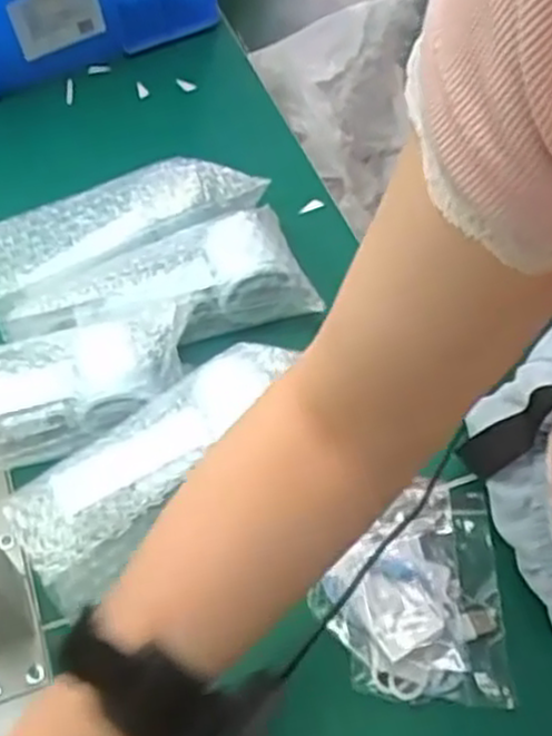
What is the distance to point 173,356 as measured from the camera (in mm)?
516

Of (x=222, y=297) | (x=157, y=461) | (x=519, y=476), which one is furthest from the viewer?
(x=222, y=297)

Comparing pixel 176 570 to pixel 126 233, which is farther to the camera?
pixel 126 233

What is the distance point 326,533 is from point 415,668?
0.531 ft

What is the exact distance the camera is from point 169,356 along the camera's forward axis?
514mm

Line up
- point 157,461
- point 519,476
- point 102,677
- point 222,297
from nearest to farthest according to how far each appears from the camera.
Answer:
point 102,677
point 519,476
point 157,461
point 222,297

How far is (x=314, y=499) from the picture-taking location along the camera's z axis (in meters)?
0.339

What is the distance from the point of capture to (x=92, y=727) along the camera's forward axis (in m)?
0.305

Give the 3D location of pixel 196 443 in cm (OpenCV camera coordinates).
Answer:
(-5.0, 4.6, 50.8)

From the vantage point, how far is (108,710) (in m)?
0.307

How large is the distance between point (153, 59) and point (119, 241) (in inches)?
11.81

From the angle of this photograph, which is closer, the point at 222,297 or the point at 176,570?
the point at 176,570

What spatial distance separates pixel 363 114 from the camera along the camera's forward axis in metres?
1.238

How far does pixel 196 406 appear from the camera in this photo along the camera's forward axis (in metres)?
0.508

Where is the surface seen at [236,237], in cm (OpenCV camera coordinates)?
(-2.9, -9.1, 57.6)

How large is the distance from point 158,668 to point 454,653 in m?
0.204

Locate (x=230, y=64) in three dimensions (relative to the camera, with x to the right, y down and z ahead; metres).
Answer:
(-0.043, -0.285, 0.769)

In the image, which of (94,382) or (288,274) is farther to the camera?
(288,274)

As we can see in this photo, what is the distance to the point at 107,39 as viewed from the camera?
75.5 centimetres

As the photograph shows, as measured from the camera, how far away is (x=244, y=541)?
0.331 metres

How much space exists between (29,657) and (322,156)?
81.0cm

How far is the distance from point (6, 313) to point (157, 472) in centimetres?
15.2

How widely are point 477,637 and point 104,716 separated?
0.813ft
